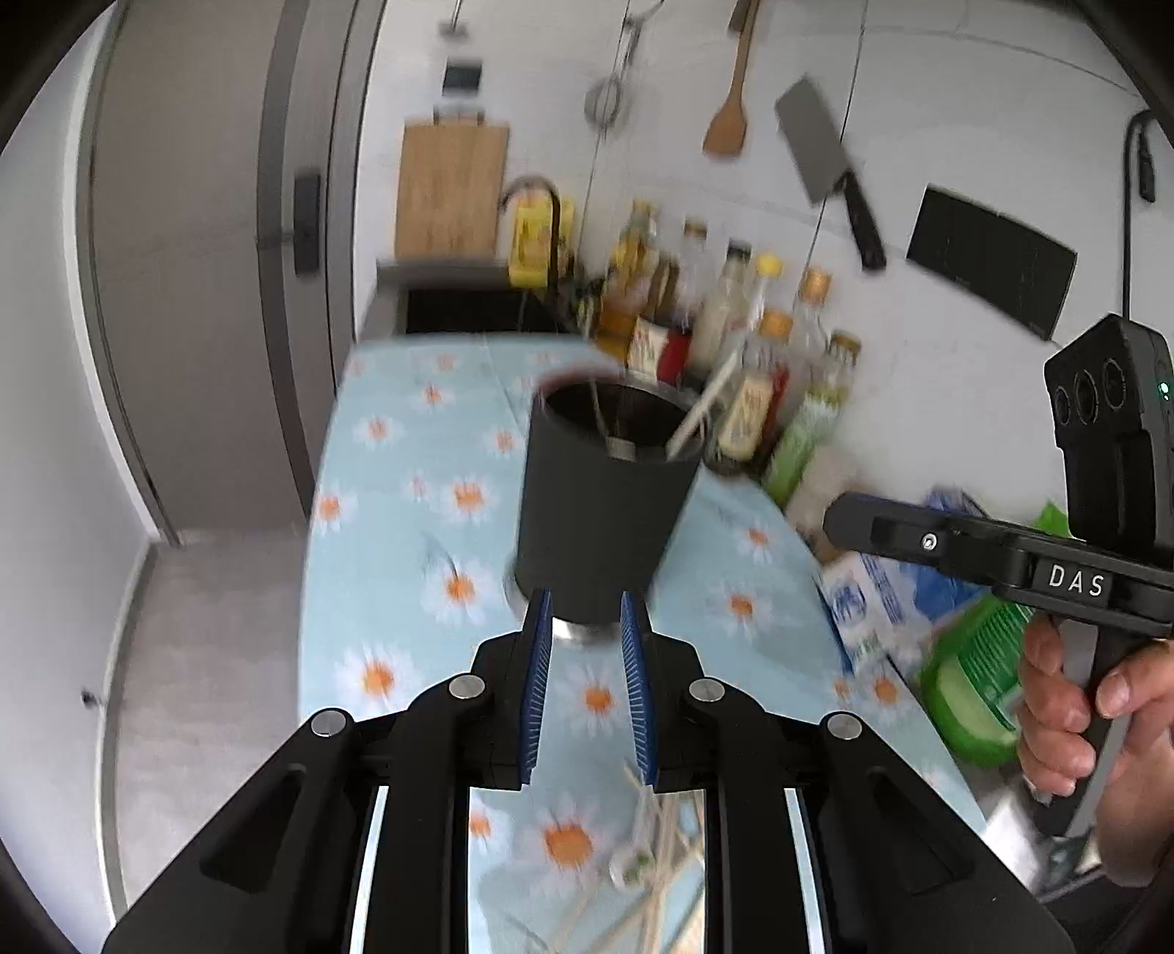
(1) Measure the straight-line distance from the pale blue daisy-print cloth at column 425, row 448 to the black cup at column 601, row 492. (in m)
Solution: 0.293 m
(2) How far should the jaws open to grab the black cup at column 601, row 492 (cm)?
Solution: 9.4 cm
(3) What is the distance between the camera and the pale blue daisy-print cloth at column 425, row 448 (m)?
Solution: 0.461 m
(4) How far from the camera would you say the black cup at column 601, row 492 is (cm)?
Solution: 23.5 cm
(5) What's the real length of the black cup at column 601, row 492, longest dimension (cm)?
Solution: 17.4 cm
